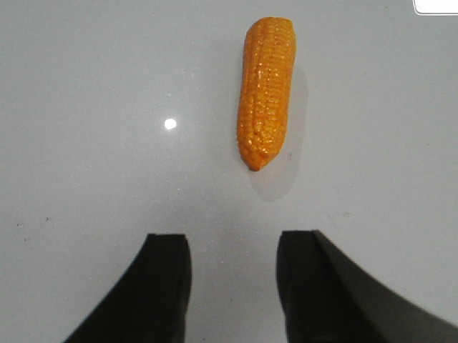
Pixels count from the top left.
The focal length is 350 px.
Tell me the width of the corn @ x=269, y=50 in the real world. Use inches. 1.5 in
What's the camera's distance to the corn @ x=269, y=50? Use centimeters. 27.9 cm
